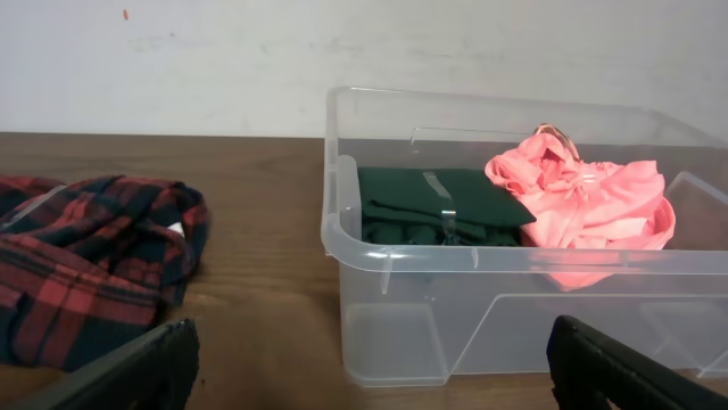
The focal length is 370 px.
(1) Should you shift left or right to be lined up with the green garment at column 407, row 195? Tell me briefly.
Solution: The green garment at column 407, row 195? right.
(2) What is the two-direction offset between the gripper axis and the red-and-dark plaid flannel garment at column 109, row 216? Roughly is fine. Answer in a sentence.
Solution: Move the gripper 21 cm left and 6 cm down.
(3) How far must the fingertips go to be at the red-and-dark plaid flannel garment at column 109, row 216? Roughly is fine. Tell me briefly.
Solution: Close to 29 cm.
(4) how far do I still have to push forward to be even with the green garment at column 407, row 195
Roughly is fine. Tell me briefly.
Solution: Close to 25 cm.
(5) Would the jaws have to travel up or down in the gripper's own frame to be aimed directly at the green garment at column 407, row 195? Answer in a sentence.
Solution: In the gripper's own frame, the vertical direction toward the green garment at column 407, row 195 is down.
